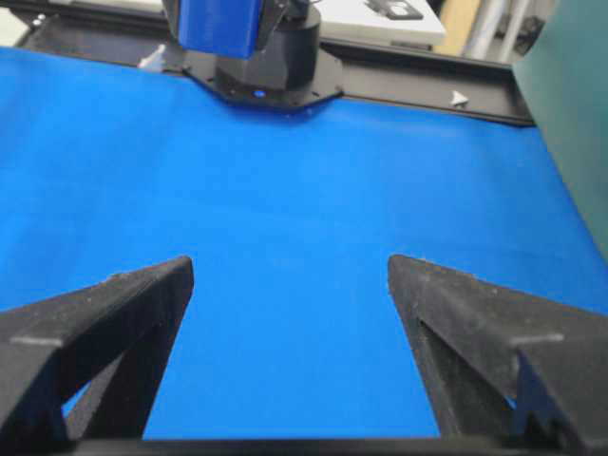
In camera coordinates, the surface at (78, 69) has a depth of 0.720 m.
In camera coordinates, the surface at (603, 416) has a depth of 0.078 m.
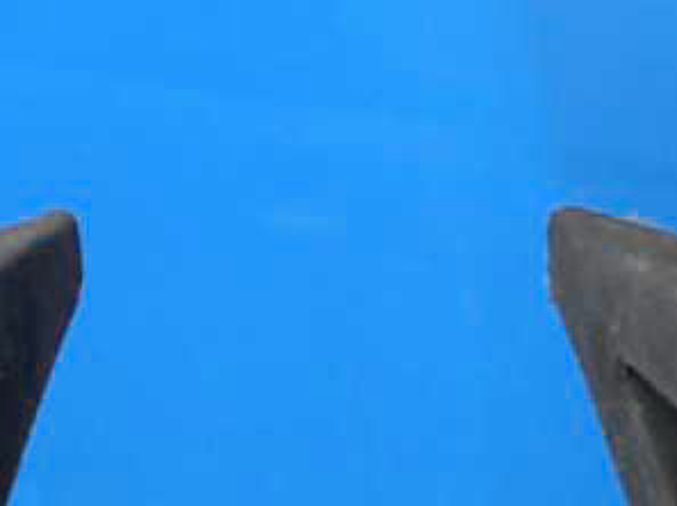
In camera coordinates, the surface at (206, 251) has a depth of 0.528 m.
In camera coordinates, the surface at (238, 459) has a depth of 0.467 m.
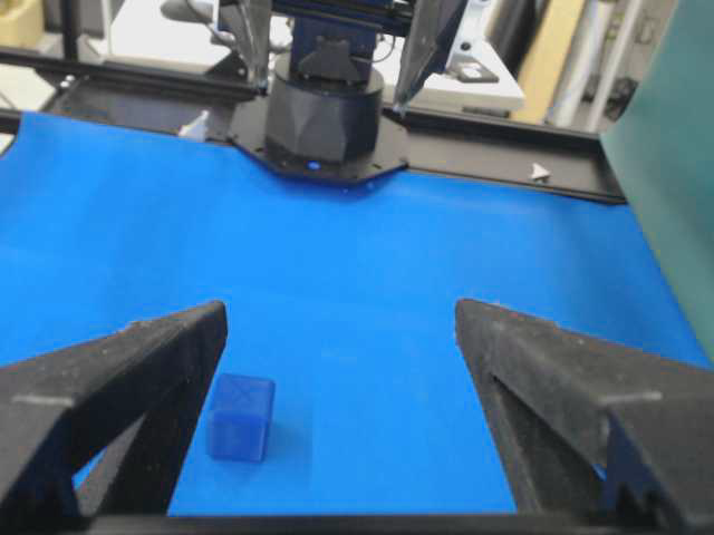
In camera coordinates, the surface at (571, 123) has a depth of 2.856 m.
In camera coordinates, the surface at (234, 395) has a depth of 0.447 m.
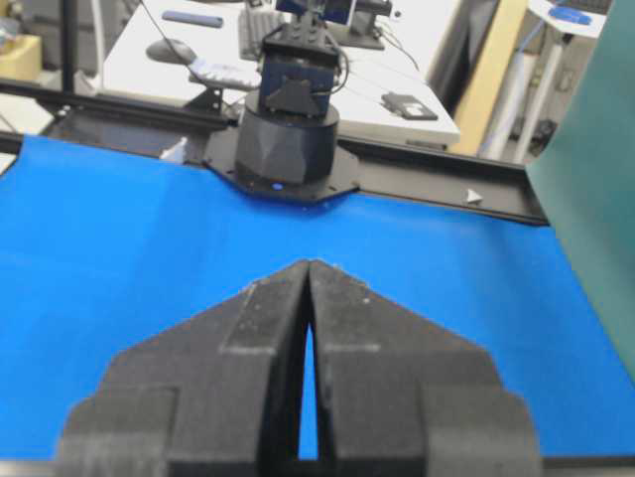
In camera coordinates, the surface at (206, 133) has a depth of 0.902 m.
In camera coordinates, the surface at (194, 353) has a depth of 0.091 m.
